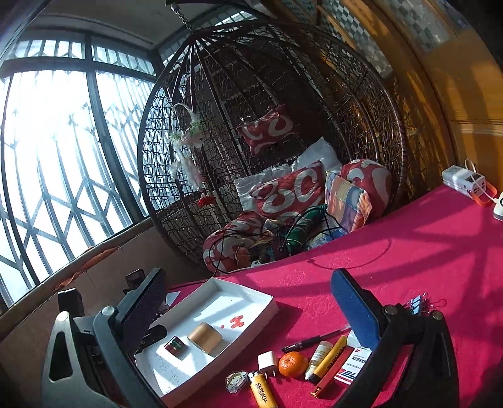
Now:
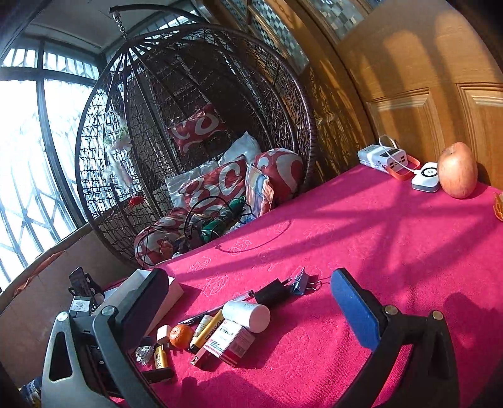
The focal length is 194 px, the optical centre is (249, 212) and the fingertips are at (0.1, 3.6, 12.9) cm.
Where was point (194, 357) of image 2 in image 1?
[314, 387]
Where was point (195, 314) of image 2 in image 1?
[302, 339]
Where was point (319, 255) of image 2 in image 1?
[427, 279]
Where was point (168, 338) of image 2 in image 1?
[275, 367]
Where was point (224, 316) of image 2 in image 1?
[349, 343]
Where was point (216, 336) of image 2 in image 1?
[348, 365]
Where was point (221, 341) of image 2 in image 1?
[356, 371]
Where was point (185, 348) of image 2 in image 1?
[297, 376]
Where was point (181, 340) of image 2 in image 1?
[295, 370]
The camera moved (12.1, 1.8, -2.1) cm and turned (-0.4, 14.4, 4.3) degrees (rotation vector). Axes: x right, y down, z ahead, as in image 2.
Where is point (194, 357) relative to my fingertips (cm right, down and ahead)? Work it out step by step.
Same point in image 1: (314, 387)
Lens distortion: too large to triangulate
Depth ~ 18.2 cm
Right of the camera ~ -6.9 cm
Down from the camera ~ 17.9 cm
Offset = (right, down, depth) - fingertips = (-6.9, 17.9, 18.2) - (0.1, 3.6, 12.9) = (-7.0, 14.3, 5.3) cm
If I closed now, would that point be between the fingertips? no
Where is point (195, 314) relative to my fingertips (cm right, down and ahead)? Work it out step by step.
Same point in image 1: (302, 339)
Lens distortion: too large to triangulate
Depth ~ 28.4 cm
Right of the camera ~ -9.2 cm
Down from the camera ~ 17.3 cm
Offset = (right, down, depth) - fingertips = (-9.2, 17.3, 28.4) - (0.1, 3.6, 12.9) = (-9.3, 13.7, 15.5) cm
If I closed now, would that point be between the fingertips? no
